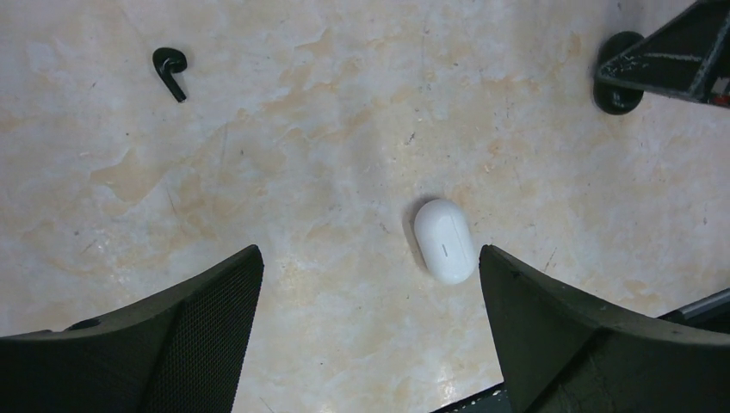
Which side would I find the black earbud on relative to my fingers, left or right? left
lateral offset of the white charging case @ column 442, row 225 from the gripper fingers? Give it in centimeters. right 5.1
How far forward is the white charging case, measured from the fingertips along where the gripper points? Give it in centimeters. 8.2
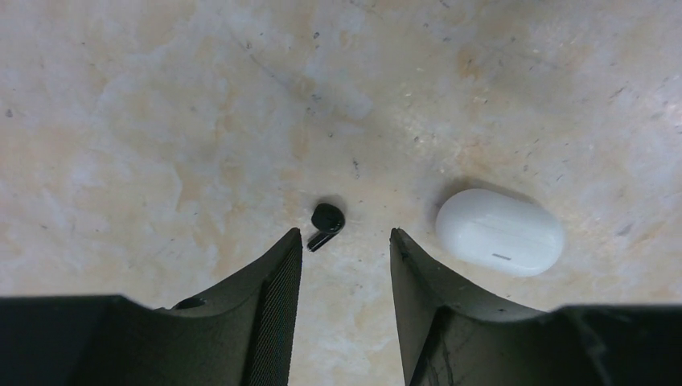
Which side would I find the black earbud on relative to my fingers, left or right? left
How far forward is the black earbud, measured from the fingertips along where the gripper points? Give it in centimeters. 3.0
